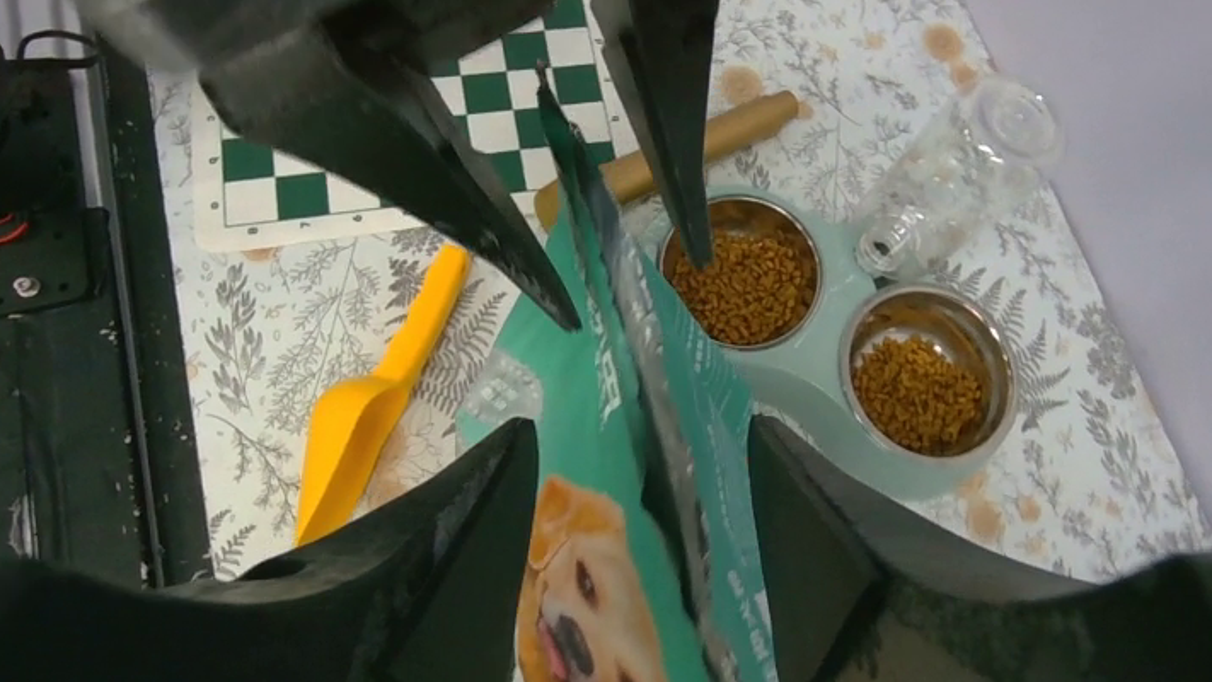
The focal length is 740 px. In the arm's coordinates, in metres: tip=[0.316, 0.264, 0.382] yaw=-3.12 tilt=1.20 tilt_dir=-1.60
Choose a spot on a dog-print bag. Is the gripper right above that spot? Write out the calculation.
Dog-print bag: pixel (641, 624)
Spot straight below the gripper: (611, 485)
Error right in the image ≈ 0.010 m
Error up in the image ≈ -0.040 m
Image right, in the arm's axes = (cos(yaw), sin(yaw)) = (cos(-3.12), sin(-3.12)) = (-1.000, -0.022)
Image up, in the arm's axes = (-sin(yaw), cos(yaw)) = (0.022, -1.000)
Move = error right · image right + error up · image up = 0.010 · (-1.000, -0.022) + (-0.040) · (0.022, -1.000) = (-0.011, 0.040) m
Goal = tip + move = (0.316, 0.264) + (-0.011, 0.040) = (0.305, 0.304) m
Length of the move = √((-0.011)² + 0.040²) = 0.041 m
Lined up (within 0.02 m)? 0.041 ≥ 0.02, so no
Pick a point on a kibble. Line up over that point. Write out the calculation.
Kibble: pixel (917, 393)
Spot straight below the gripper: (611, 485)
Error right in the image ≈ 0.245 m
Error up in the image ≈ 0.105 m
Image right, in the arm's axes = (cos(yaw), sin(yaw)) = (cos(-3.12), sin(-3.12)) = (-1.000, -0.022)
Image up, in the arm's axes = (-sin(yaw), cos(yaw)) = (0.022, -1.000)
Move = error right · image right + error up · image up = 0.245 · (-1.000, -0.022) + 0.105 · (0.022, -1.000) = (-0.243, -0.110) m
Goal = tip + move = (0.316, 0.264) + (-0.243, -0.110) = (0.073, 0.154) m
Length of the move = √((-0.243)² + (-0.110)²) = 0.267 m
Lined up before moving (within 0.02 m)? 0.267 ≥ 0.02, so no
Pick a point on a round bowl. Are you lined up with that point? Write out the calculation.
Round bowl: pixel (742, 213)
Spot straight below the gripper: (611, 485)
Error right in the image ≈ 0.114 m
Error up in the image ≈ 0.233 m
Image right, in the arm's axes = (cos(yaw), sin(yaw)) = (cos(-3.12), sin(-3.12)) = (-1.000, -0.022)
Image up, in the arm's axes = (-sin(yaw), cos(yaw)) = (0.022, -1.000)
Move = error right · image right + error up · image up = 0.114 · (-1.000, -0.022) + 0.233 · (0.022, -1.000) = (-0.109, -0.236) m
Goal = tip + move = (0.316, 0.264) + (-0.109, -0.236) = (0.207, 0.028) m
Length of the move = √((-0.109)² + (-0.236)²) = 0.260 m
Lined up (within 0.02 m)? 0.260 ≥ 0.02, so no
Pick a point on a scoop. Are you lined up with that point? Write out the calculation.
Scoop: pixel (360, 406)
Spot straight below the gripper: (611, 485)
Error right in the image ≈ -0.138 m
Error up in the image ≈ 0.076 m
Image right, in the arm's axes = (cos(yaw), sin(yaw)) = (cos(-3.12), sin(-3.12)) = (-1.000, -0.022)
Image up, in the arm's axes = (-sin(yaw), cos(yaw)) = (0.022, -1.000)
Move = error right · image right + error up · image up = -0.138 · (-1.000, -0.022) + 0.076 · (0.022, -1.000) = (0.140, -0.073) m
Goal = tip + move = (0.316, 0.264) + (0.140, -0.073) = (0.456, 0.191) m
Length of the move = √(0.140² + (-0.073)²) = 0.158 m
Lined up (within 0.02 m)? 0.158 ≥ 0.02, so no
